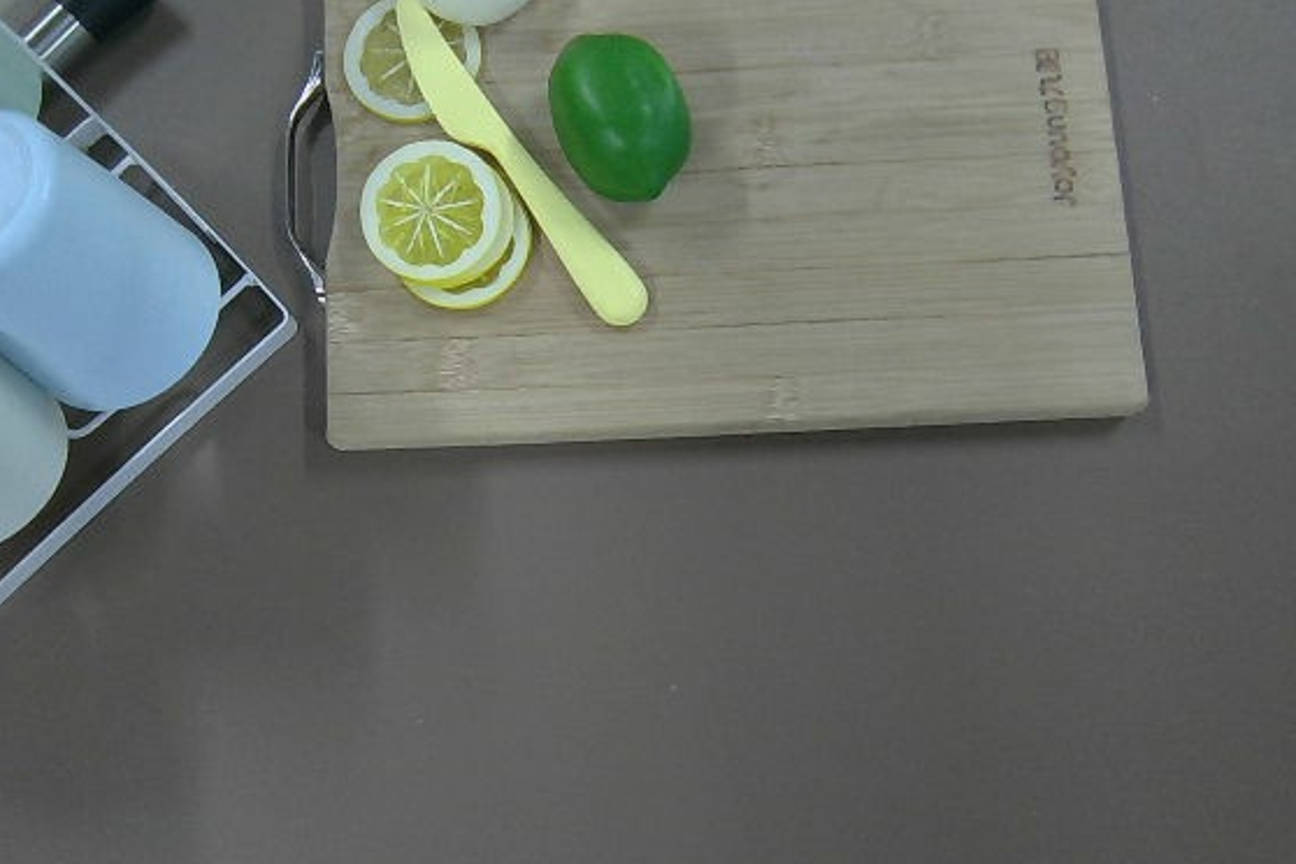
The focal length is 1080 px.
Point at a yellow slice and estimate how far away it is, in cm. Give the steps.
Position in the image: (437, 207)
Opposite edges: (382, 160), (489, 267)
Apparent size = √((489 − 382)² + (267 − 160)²) = 151 px
Actual size ≈ 6.3 cm
Distance = focal length × actual size ÷ apparent size = 1080 × 6.3 ÷ 151 = 45.1 cm
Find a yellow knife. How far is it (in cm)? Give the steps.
Position in the image: (468, 114)
Opposite edges: (398, 23), (636, 320)
Apparent size = √((636 − 398)² + (320 − 23)²) = 381 px
Actual size ≈ 16.3 cm
Distance = focal length × actual size ÷ apparent size = 1080 × 16.3 ÷ 381 = 46.2 cm
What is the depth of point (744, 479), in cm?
44.2
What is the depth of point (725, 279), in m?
0.440
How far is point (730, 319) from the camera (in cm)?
43.7
